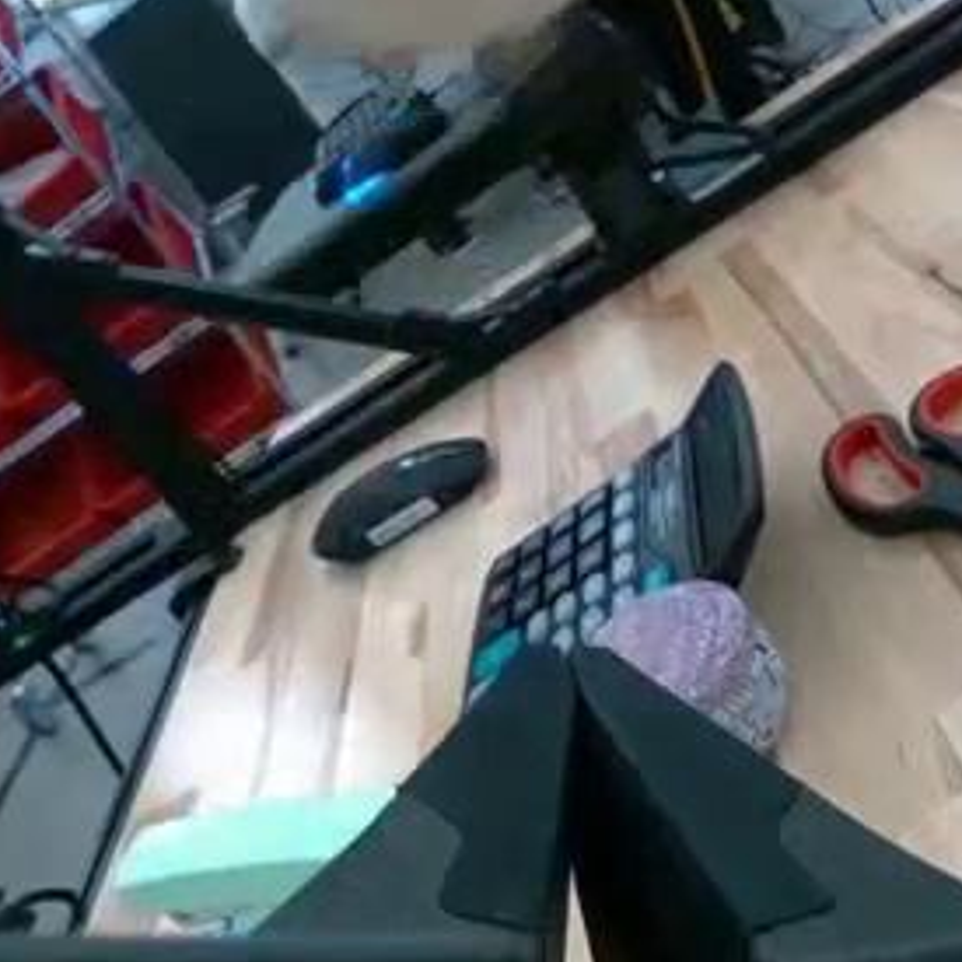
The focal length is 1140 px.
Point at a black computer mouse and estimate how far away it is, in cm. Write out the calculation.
Position in the image: (414, 487)
Edges: (313, 551), (481, 443)
Apparent size = sqrt((481 - 313)^2 + (551 - 443)^2) = 200 px
Real size ≈ 10.9 cm
Distance from the camera = focal length * real size / apparent size = 1140 * 10.9 / 200 = 62.1 cm
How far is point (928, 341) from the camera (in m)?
0.436
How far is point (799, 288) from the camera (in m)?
0.536
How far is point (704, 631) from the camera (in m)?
0.319
